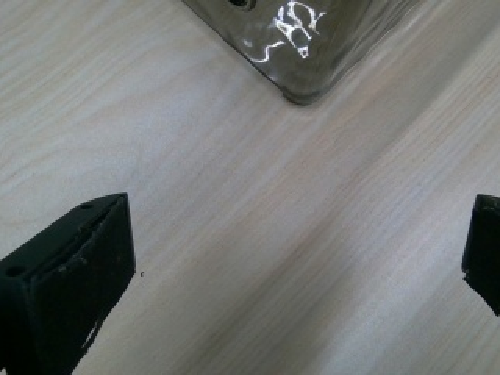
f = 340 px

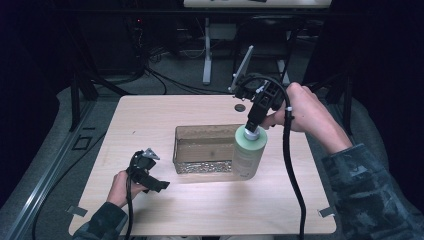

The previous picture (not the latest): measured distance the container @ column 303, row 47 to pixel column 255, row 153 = 49 millimeters.
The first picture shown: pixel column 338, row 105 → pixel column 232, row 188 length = 60 millimeters.
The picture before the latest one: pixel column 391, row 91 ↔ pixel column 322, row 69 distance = 50 millimeters.
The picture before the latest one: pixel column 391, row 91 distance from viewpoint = 152 millimeters.
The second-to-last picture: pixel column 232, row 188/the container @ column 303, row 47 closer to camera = The container @ column 303, row 47.
